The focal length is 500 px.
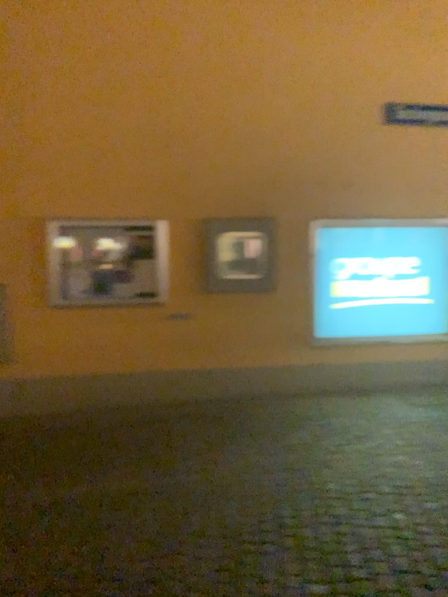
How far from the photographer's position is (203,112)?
471 centimetres

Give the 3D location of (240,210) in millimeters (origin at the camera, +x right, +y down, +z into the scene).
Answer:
(166, -789, 4848)

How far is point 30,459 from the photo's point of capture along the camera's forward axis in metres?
3.75

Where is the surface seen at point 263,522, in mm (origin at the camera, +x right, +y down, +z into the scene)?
(226, 1285, 2812)

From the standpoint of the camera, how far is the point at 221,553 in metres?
2.56

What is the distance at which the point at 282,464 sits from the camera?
3537mm

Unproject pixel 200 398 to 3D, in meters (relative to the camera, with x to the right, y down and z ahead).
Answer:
(-0.22, 1.03, 4.88)

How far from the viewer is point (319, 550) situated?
8.36 feet

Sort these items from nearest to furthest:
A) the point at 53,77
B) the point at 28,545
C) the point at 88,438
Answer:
the point at 28,545 → the point at 88,438 → the point at 53,77

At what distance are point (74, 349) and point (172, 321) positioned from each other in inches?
37.5

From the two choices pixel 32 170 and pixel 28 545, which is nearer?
pixel 28 545

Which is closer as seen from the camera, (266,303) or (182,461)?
(182,461)

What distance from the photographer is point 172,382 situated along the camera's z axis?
194 inches

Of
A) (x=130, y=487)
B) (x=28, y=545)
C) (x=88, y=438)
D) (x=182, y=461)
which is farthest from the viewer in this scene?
(x=88, y=438)

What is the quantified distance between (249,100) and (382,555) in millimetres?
3886

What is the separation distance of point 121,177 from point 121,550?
3.18 m

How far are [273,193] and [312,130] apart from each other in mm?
719

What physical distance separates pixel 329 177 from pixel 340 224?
0.47m

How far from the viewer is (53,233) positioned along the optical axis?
4.59m

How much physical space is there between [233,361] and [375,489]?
2.11 m

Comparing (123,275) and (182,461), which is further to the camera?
(123,275)

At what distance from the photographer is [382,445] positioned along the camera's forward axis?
379 centimetres

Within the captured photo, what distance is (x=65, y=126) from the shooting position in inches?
179
